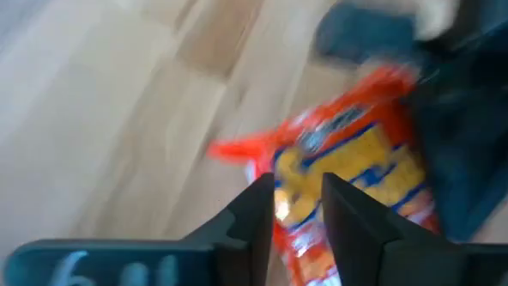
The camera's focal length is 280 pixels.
[INFO] fingertip distance (the packet): 5.0 cm
